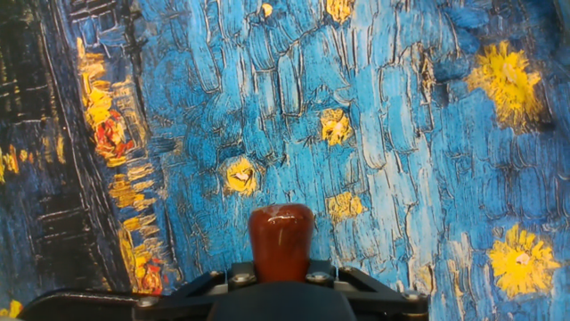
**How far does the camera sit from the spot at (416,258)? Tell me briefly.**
Close to 0.273 m.

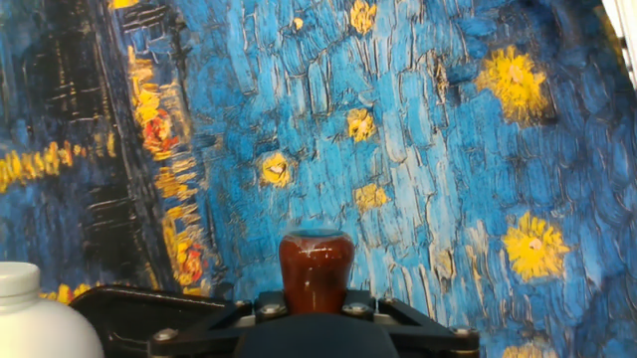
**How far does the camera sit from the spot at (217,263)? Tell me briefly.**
Close to 0.337 m.

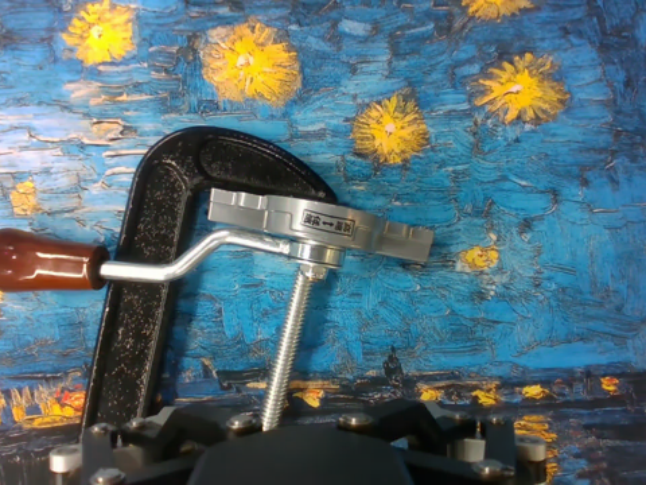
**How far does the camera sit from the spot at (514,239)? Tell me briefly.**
Close to 0.425 m.

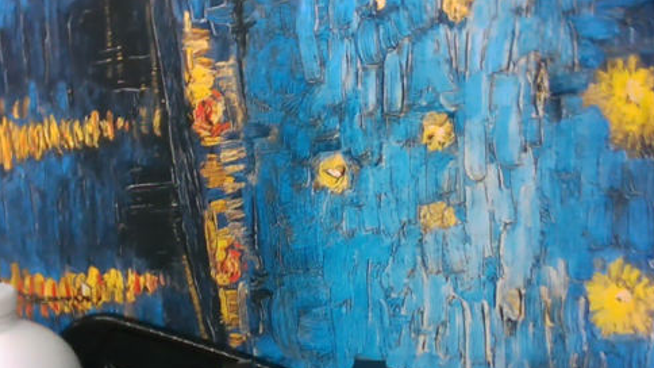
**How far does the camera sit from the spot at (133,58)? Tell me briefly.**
Close to 0.410 m.

